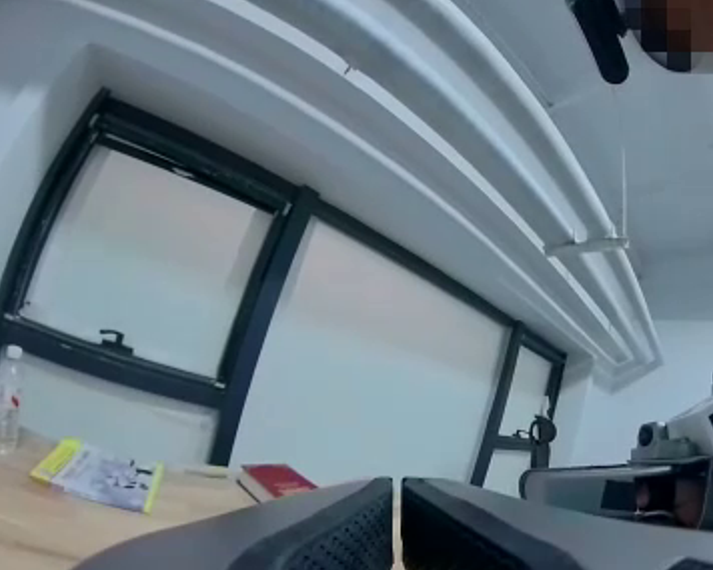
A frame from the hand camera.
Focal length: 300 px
Does the gap between the lens and the point at [345, 67] exceed 400 millimetres? Write 1 for yes and 0 for no.
=> 1
430 millimetres: is the point at [151, 123] farther than that from the camera? Write 1 for yes and 0 for no.
=> 1
distance from camera to the point at [255, 267]? Roughly is fine. Don't use digits.
=> One thousand two hundred forty-four millimetres
Of the point at [431, 199] and the point at [181, 143], which has the smaller depth?
=> The point at [181, 143]
How far into the scene is the point at [319, 165], counting from the camera? Roughly is fine. Don't use digits.
=> One thousand one hundred sixty-eight millimetres
